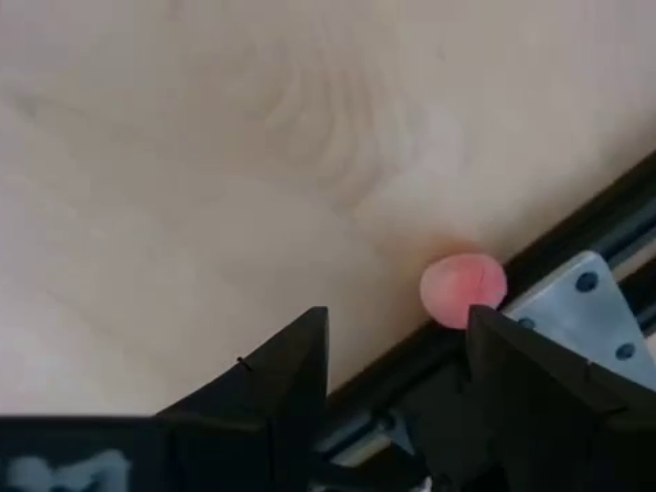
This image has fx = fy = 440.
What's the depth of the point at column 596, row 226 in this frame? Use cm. 17.0 cm.
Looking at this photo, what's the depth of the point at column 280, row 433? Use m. 0.064 m.
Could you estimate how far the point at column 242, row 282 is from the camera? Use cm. 17.8 cm.
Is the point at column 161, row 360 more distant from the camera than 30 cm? No.
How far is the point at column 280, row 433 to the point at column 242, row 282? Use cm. 11.7 cm.
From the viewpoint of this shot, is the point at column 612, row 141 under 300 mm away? Yes.
